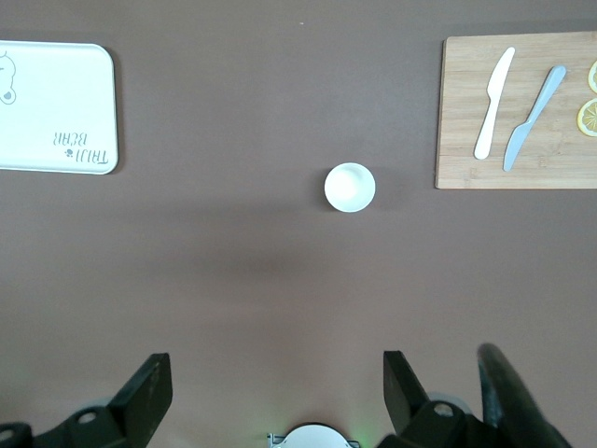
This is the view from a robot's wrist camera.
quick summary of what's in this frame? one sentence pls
A gripper camera looks down at a grey-brown surface with a white bear-print tray on the left, a small white round cup in the middle, and a wooden board holding two knives and lemon slices on the right.
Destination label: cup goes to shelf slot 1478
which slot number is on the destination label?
The label says shelf slot 1478.
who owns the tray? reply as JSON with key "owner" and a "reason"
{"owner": null, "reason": "can't tell ownership from the photo"}
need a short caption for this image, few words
Kitchen items under a robot gripper
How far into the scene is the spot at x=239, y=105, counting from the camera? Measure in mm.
621 mm
